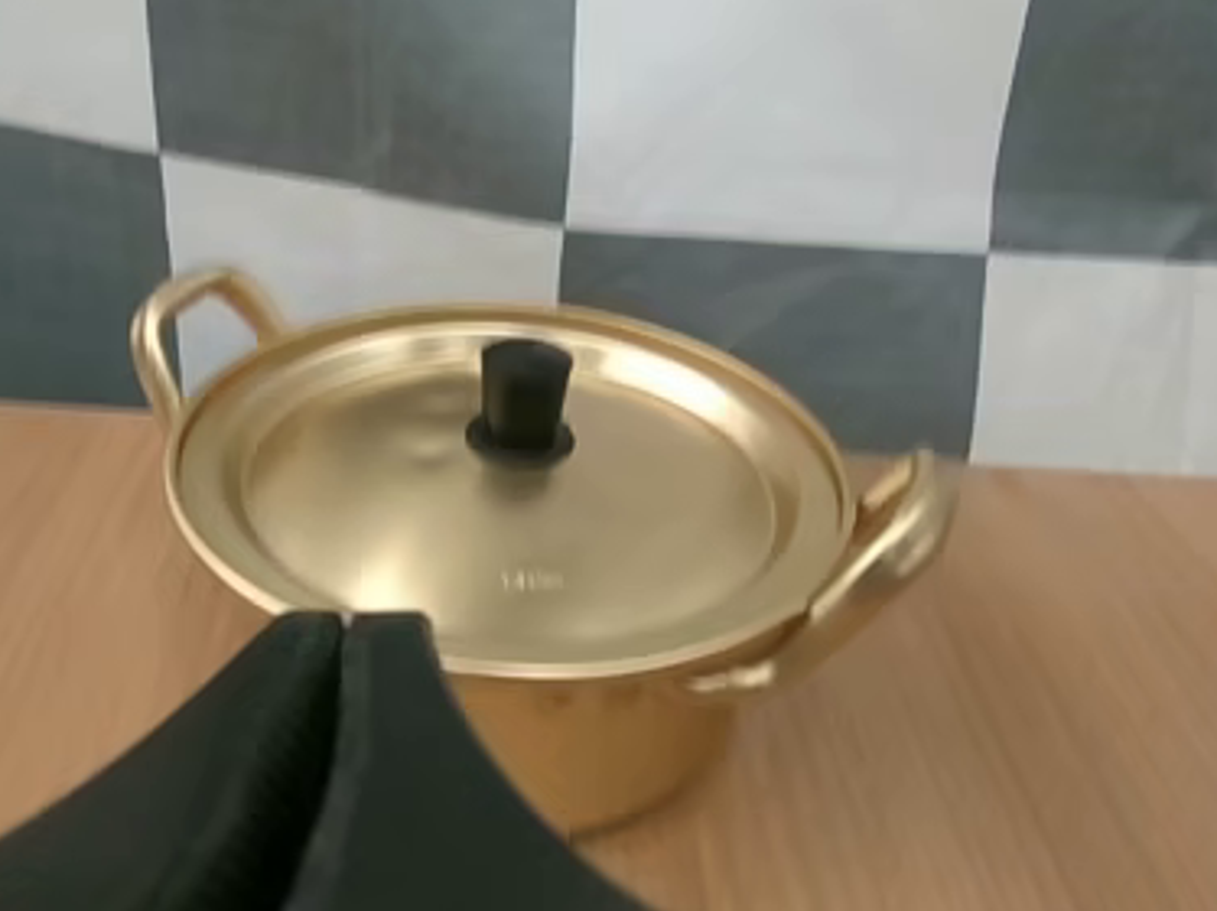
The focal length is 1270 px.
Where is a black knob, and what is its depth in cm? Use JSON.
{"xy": [519, 427], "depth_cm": 30.8}
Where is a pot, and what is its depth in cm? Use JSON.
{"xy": [636, 541], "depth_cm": 27.9}
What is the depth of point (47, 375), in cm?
54.5
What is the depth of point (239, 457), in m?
0.310
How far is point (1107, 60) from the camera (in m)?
0.443
